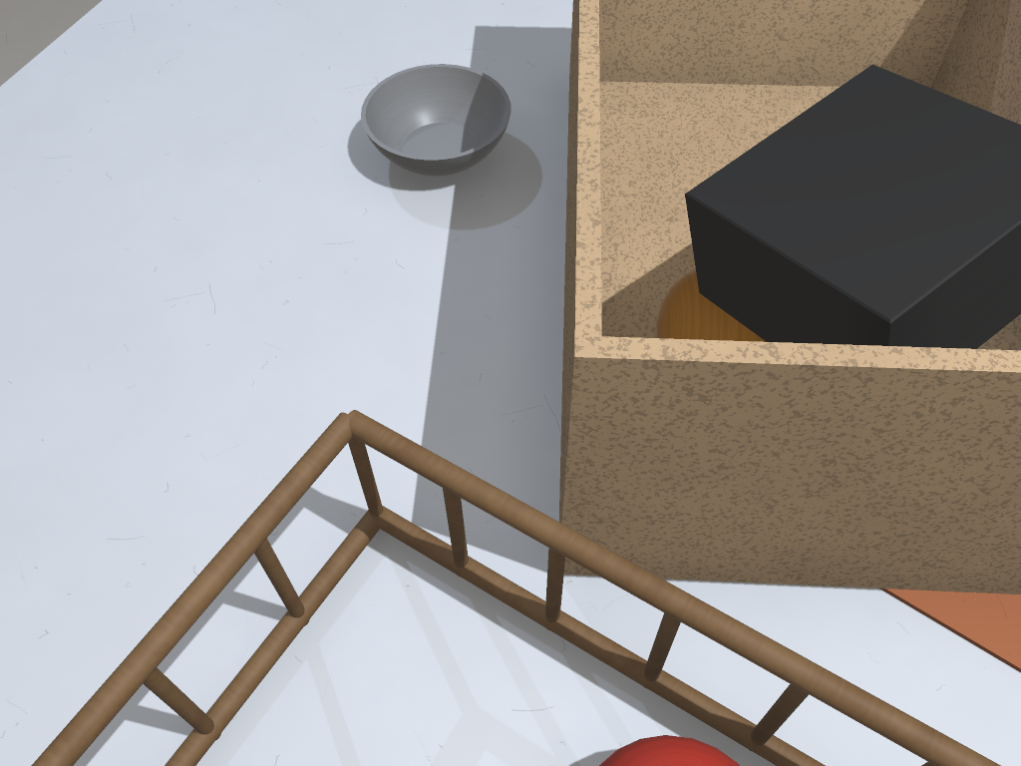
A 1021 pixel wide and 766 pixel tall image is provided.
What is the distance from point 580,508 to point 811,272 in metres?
0.128

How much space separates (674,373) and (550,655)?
0.174 meters

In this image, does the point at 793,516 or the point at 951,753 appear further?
the point at 793,516

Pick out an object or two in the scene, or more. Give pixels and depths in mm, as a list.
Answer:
- box [868,221]: 340 mm

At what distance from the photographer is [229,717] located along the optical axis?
37.8cm

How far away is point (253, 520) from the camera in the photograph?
335mm

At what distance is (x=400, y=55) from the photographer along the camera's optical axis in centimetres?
66.1

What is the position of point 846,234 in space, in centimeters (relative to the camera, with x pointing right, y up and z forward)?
(12.8, 5.6, 33.9)

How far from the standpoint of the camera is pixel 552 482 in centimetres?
45.2

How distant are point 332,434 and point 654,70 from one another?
0.396 m

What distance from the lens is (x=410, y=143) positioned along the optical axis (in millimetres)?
598

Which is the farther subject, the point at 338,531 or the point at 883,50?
the point at 883,50

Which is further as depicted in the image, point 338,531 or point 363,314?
point 363,314

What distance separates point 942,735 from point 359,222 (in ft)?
1.374

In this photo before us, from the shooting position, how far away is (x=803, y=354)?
28.0cm

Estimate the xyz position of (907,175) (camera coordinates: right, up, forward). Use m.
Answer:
(0.156, 0.082, 0.350)

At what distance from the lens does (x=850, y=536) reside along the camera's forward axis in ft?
1.220

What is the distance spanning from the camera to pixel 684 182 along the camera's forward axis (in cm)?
57.0
